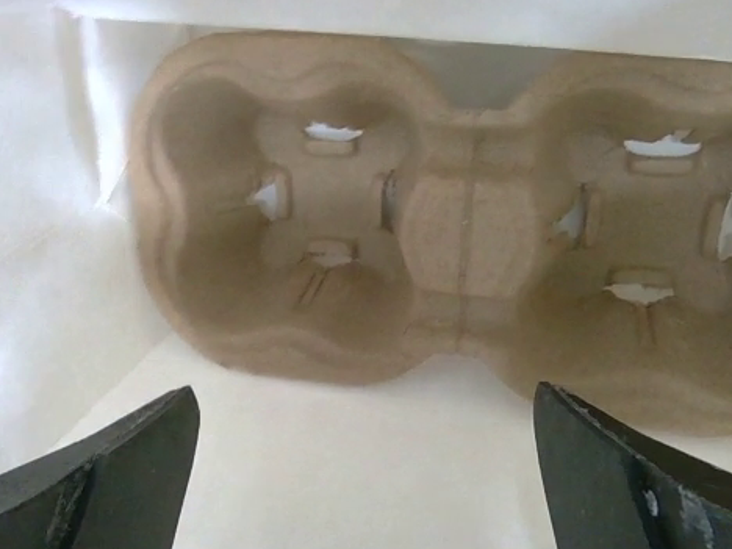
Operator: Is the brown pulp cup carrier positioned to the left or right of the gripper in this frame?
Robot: right
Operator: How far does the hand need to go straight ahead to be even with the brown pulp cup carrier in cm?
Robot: approximately 7 centimeters
